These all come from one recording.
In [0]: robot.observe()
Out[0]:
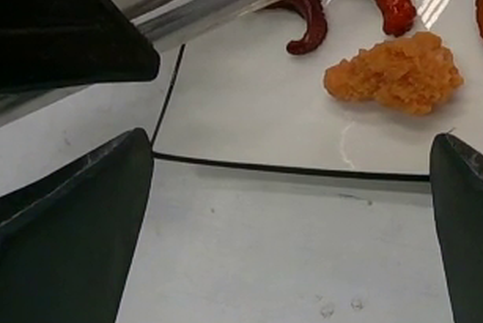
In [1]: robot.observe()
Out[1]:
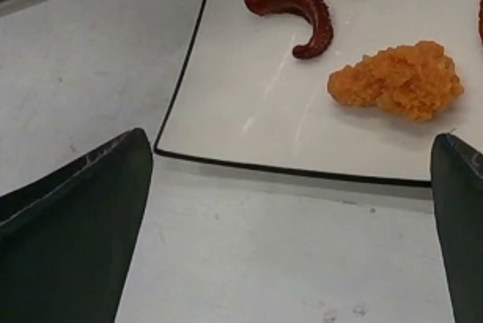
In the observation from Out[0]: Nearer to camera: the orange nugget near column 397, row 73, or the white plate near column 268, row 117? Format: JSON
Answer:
{"value": "orange nugget"}
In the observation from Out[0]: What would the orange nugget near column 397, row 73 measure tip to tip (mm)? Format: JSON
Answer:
{"value_mm": 60}
